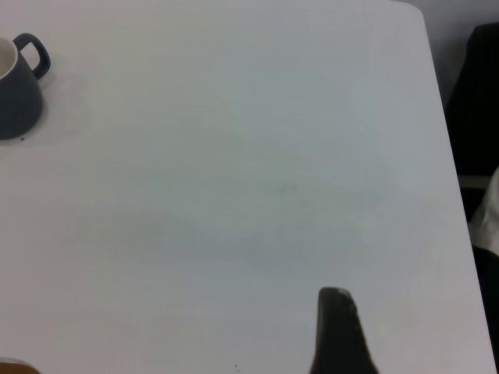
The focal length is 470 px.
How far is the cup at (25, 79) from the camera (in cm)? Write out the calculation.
Real size ≈ 10.9 cm
Opposite edges: (25, 33), (25, 132)
Size in pixels = 132 − 33 = 99 px
Depth = focal length × real size ÷ size in pixels = 470 × 10.9 ÷ 99 = 51.7 cm
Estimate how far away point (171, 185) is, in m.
0.531
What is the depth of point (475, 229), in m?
0.758
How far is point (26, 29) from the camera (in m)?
0.634
